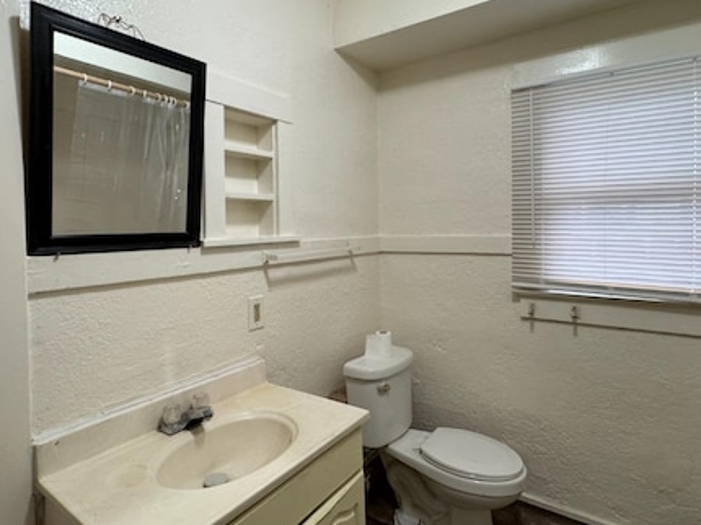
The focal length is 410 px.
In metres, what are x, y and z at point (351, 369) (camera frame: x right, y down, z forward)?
(-0.01, 0.46, 1.85)

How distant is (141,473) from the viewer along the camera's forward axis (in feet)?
3.30

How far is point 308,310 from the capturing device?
6.01 feet

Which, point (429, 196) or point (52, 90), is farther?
point (429, 196)

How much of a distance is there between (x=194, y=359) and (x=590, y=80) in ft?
6.47

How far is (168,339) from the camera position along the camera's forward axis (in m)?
1.25

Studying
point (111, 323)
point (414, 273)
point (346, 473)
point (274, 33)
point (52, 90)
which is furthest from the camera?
point (414, 273)

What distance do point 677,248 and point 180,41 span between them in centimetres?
200

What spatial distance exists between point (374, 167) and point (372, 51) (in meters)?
0.60

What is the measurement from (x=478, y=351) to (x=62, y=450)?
5.82 feet

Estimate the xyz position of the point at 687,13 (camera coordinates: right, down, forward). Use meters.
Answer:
(1.29, -0.97, 1.67)

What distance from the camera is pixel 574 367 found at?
1947 mm

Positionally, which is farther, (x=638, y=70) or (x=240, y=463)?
(x=638, y=70)

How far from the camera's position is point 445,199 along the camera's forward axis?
216 cm

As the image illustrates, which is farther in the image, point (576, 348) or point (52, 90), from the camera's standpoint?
point (576, 348)

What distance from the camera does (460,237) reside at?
6.96 feet

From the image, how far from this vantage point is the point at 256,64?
4.97 feet

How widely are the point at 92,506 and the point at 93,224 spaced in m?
0.66

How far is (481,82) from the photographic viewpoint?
2036 millimetres

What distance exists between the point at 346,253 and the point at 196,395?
0.99 m

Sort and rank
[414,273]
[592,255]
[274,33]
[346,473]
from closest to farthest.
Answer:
[346,473] → [274,33] → [592,255] → [414,273]

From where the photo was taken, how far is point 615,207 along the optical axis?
1840mm

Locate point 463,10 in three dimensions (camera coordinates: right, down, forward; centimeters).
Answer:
(45, -104, 166)
